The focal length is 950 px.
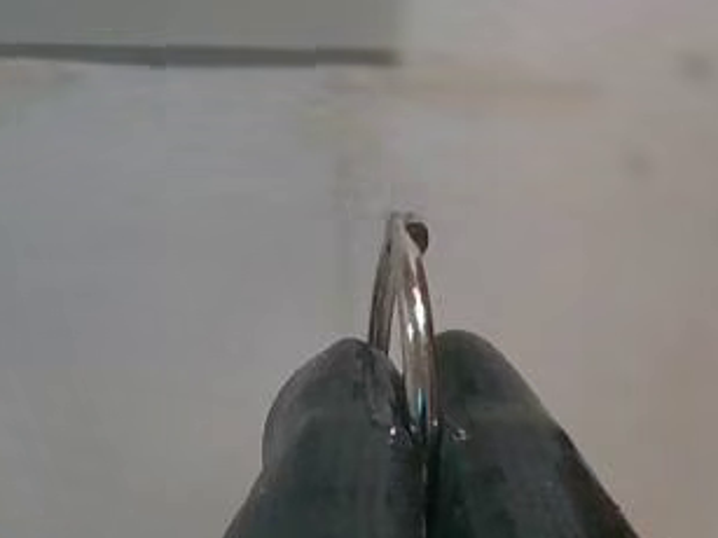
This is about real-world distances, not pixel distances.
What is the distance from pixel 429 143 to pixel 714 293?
0.633ft

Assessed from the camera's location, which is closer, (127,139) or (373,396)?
(373,396)

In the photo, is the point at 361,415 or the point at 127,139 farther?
the point at 127,139

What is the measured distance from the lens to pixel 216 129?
0.537 metres

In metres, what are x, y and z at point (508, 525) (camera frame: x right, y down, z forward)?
(0.010, 0.018, 0.066)

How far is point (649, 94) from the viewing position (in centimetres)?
52.8

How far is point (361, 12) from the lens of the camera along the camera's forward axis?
1.672ft

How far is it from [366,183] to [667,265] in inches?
7.22

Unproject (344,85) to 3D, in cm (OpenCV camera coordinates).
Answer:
(-0.9, -10.0, 52.6)

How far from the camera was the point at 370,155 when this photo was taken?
541mm

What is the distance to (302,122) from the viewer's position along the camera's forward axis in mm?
535

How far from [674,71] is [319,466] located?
0.500m

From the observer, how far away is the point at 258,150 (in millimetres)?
541

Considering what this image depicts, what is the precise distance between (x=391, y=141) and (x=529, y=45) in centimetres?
8.9

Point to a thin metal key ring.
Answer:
(403, 312)

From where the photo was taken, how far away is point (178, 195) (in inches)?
21.75

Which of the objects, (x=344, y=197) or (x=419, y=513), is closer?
(x=419, y=513)

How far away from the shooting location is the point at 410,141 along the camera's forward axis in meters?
0.538
